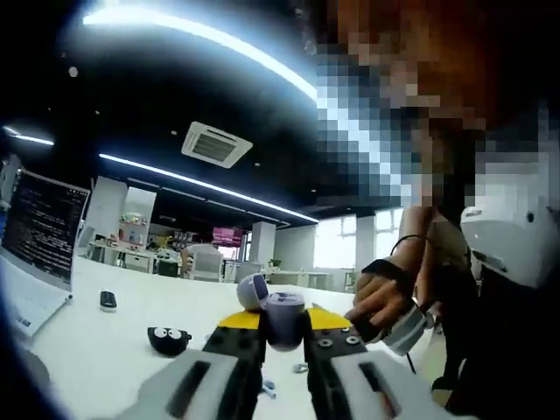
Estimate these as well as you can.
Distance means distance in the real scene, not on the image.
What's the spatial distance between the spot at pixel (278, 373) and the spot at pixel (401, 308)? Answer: about 19.8 centimetres
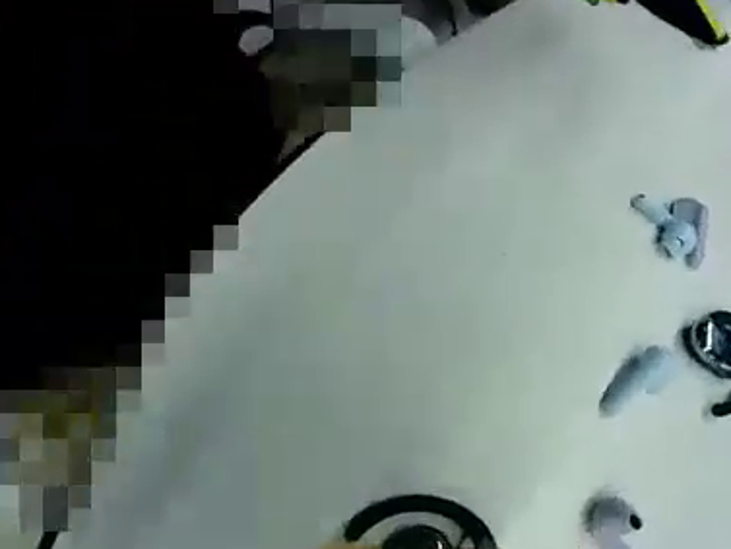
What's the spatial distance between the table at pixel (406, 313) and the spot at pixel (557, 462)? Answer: about 7.5 centimetres
